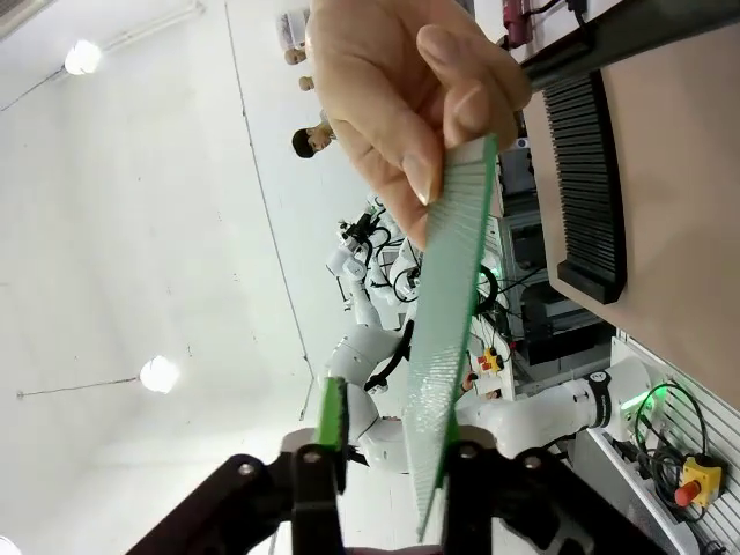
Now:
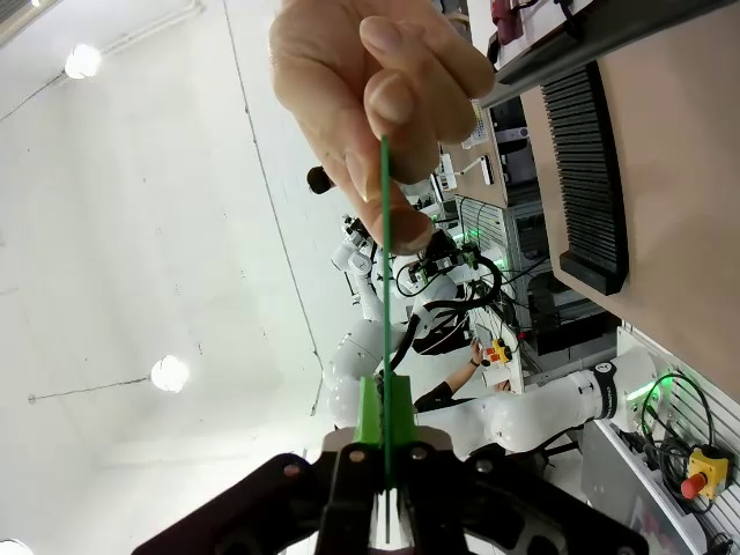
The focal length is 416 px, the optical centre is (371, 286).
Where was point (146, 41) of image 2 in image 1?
[146, 40]
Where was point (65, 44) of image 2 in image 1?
[66, 39]
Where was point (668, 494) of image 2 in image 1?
[661, 502]
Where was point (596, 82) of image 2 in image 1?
[599, 93]
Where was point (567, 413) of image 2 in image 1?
[563, 420]
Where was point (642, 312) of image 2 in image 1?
[639, 321]
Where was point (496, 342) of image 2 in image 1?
[488, 351]
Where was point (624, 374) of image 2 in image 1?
[619, 383]
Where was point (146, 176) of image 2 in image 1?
[141, 176]
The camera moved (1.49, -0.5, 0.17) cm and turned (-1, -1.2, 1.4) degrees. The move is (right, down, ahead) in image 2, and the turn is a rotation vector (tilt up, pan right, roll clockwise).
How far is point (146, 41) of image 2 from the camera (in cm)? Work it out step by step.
Same point in image 1: (146, 40)
Lens distortion: too large to triangulate
Estimated depth ≈ 432.1 cm
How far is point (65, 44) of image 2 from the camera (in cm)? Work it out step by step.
Same point in image 1: (66, 39)
Lens distortion: too large to triangulate
Estimated depth ≈ 354.2 cm
